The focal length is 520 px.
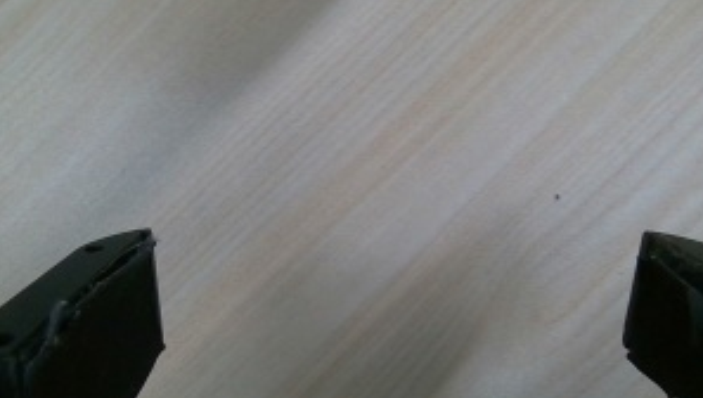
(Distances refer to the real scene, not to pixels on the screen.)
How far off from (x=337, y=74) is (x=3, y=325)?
0.10 metres

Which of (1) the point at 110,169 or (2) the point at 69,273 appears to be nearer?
(2) the point at 69,273

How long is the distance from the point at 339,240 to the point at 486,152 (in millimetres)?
45

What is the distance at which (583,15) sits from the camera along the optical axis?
14.0 centimetres

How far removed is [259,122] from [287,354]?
60 mm

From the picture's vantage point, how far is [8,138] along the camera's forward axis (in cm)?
13.3

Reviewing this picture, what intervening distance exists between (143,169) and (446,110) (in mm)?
80

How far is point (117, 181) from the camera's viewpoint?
5.20 inches

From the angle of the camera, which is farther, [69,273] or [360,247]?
[360,247]

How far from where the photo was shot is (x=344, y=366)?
0.13 meters

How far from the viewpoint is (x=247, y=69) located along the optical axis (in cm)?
13.6

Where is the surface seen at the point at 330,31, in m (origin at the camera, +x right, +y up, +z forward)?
(-0.006, 0.044, 0.137)

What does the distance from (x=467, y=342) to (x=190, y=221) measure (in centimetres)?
7.8

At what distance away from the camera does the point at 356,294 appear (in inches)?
5.15

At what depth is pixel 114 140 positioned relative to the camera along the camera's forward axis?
0.13 meters

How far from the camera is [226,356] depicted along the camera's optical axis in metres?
0.13

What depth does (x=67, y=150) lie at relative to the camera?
0.435 ft

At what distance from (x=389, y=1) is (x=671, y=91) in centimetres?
7.9

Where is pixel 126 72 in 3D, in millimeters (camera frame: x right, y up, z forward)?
(-59, 33, 135)

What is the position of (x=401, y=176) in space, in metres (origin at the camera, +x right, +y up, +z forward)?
(0.013, 0.006, 0.134)
